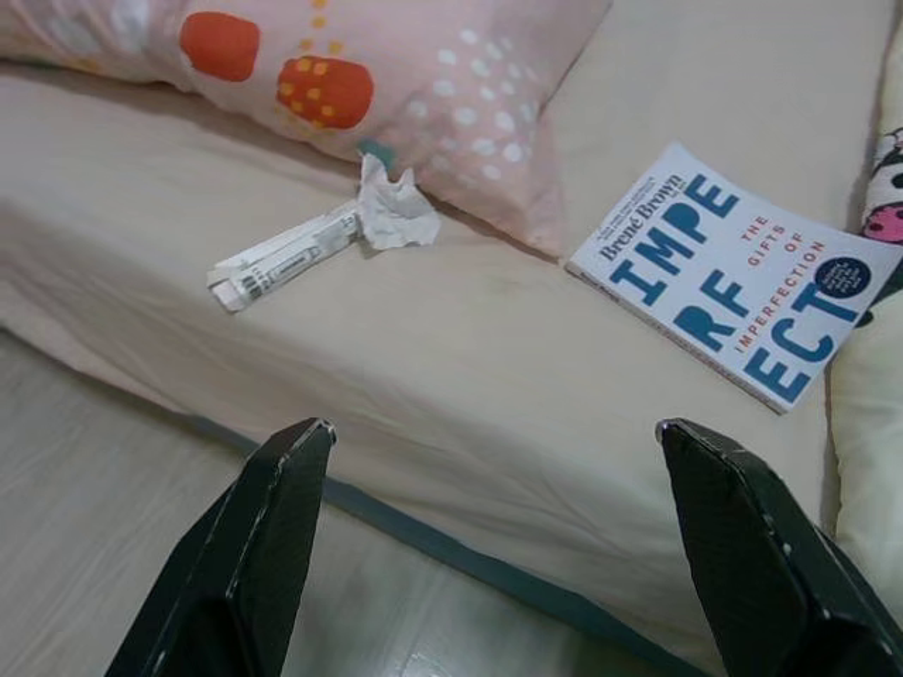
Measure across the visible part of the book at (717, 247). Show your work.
True size ≈ 20.3 cm
Edges: (630, 189), (848, 335)
Size in pixels = sqrt((848 - 630)^2 + (335 - 189)^2) = 262 px
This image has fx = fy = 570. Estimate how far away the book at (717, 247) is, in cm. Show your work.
Depth = focal length * true size / size in pixels = 570 * 20.3 / 262 = 44.2 cm
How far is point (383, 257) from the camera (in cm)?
46.1
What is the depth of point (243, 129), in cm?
51.1
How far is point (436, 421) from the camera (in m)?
0.41
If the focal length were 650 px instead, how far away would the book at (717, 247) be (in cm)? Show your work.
Depth = focal length * true size / size in pixels = 650 * 20.3 / 262 = 50.4 cm
